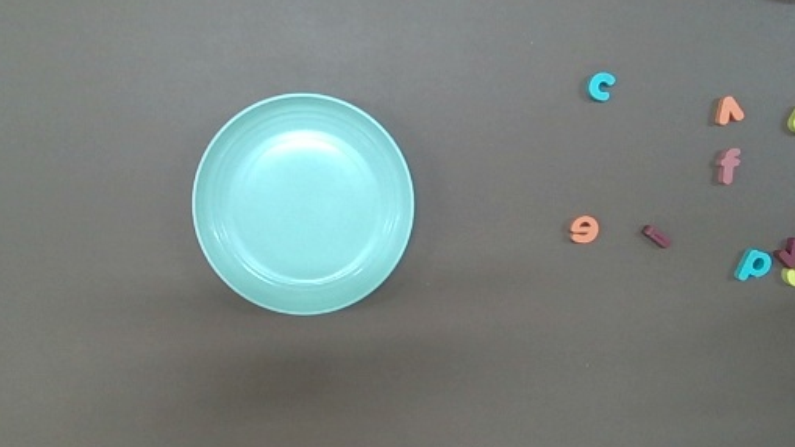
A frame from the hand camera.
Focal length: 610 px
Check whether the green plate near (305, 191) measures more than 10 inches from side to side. No
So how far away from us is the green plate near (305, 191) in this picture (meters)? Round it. 0.55 meters
